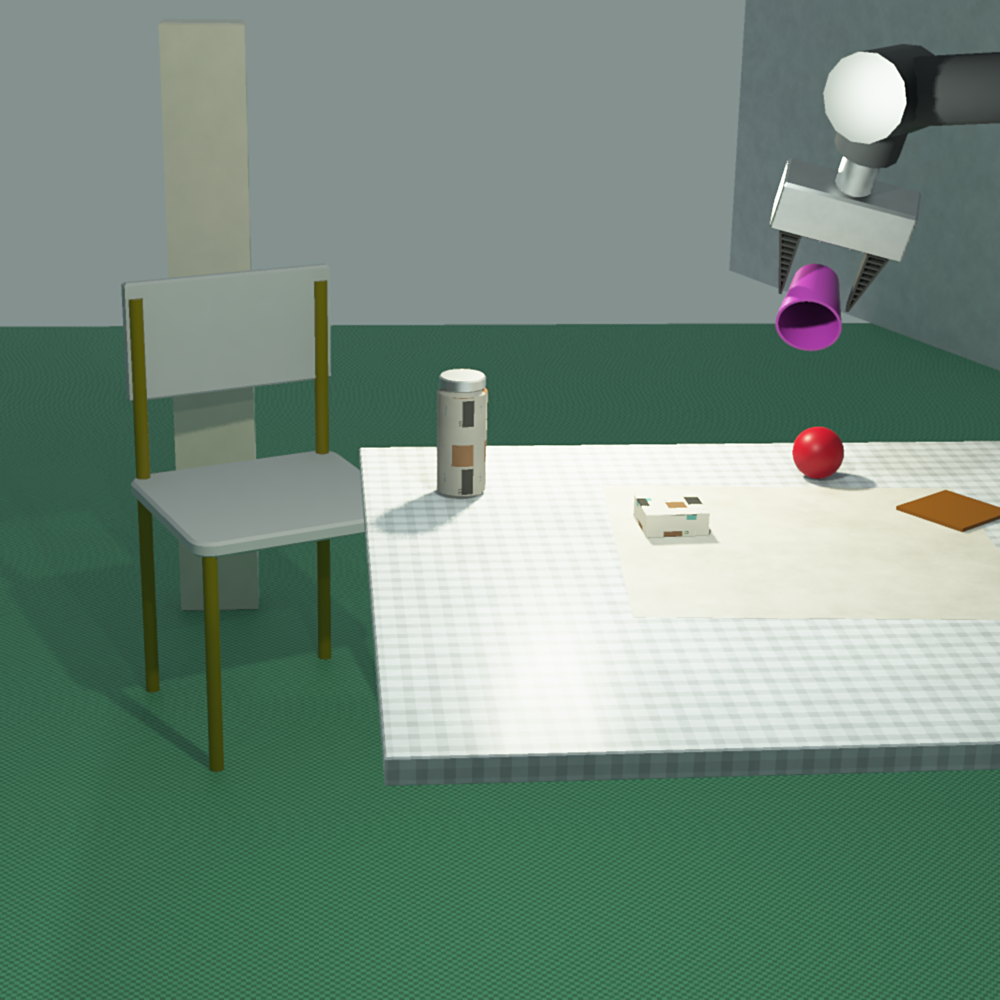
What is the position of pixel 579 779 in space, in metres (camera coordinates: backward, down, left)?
(-1.767, 0.256, -0.073)

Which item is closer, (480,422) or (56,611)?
(480,422)

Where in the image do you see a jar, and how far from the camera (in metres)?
(461, 434), 2.359 metres

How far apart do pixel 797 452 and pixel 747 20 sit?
5.188 meters

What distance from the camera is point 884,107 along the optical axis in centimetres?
194.9

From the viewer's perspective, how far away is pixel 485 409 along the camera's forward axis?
93.29 inches

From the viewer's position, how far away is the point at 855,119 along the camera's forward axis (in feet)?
6.467

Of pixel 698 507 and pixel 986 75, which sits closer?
pixel 986 75

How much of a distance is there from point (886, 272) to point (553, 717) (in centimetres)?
524.3

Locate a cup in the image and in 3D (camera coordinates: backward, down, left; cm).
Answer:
(811, 309), at (-223.8, -22.1, -36.1)

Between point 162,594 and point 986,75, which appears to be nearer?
point 986,75

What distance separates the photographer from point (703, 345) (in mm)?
6582

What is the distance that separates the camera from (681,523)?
227.8 cm

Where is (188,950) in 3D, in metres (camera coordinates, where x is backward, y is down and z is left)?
(-3.062, 0.714, 0.493)

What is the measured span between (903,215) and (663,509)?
45.3 centimetres

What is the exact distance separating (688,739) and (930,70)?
72.3 cm

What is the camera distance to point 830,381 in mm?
6196

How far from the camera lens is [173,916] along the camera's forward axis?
3.154 meters

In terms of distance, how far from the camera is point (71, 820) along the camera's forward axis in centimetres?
344.3
